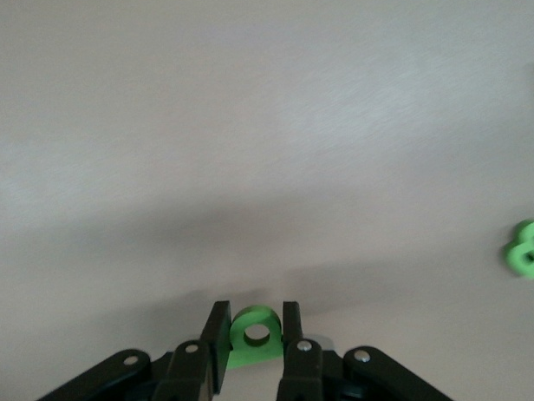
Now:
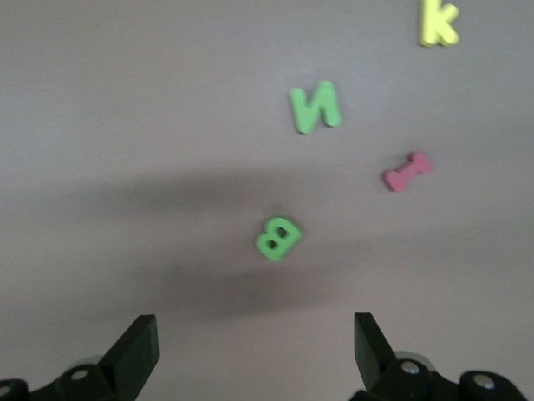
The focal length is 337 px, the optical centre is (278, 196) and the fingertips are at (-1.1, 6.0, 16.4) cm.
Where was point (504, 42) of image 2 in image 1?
out of view
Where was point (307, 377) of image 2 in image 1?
out of view
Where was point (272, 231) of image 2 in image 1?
[530, 238]
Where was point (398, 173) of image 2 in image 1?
out of view
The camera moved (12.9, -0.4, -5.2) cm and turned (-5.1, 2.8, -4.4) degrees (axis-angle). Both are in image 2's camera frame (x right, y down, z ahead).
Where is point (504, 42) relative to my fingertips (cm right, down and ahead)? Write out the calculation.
In image 1: out of view, so can't triangulate
Estimated depth ≈ 23.5 cm
Right of the camera ≈ 16.0 cm
Down from the camera ≈ -10.9 cm
Offset = (right, down, depth) − fingertips = (16.0, -10.9, 23.5) − (-1.1, 6.0, 16.4) = (17.1, -16.9, 7.1) cm
If I closed now, would that point be between the fingertips? no
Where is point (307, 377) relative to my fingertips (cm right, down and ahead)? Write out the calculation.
In image 1: out of view, so can't triangulate
Estimated depth ≈ 28.0 cm
Right of the camera = (x − centre x) × depth ÷ focal length = (307 − 278) × 28.0 ÷ 337 = 2.4 cm
Down from the camera = (y − centre y) × depth ÷ focal length = (377 − 196) × 28.0 ÷ 337 = 15.0 cm
Offset = (right, down, depth) − fingertips = (2.4, 15.0, 28.0) − (-1.1, 6.0, 16.4) = (3.5, 9.0, 11.6) cm
If I closed now, would that point be between the fingertips? no
